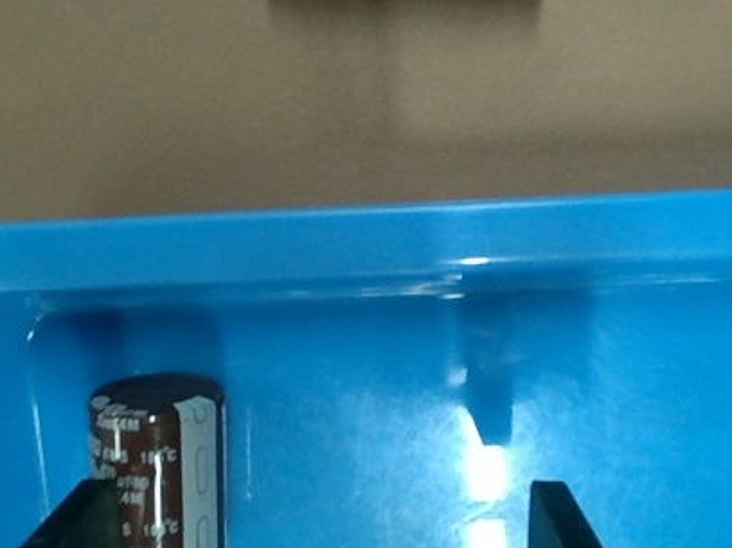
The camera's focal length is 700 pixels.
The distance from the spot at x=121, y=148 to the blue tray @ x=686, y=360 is 14.6 cm.
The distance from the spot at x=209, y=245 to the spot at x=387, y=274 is 3.5 cm.
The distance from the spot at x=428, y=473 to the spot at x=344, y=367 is 3.5 cm.
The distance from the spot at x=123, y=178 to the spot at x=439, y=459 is 10.4 cm.
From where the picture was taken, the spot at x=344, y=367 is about 17.1 cm away.
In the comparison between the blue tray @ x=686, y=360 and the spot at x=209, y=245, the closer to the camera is the spot at x=209, y=245.
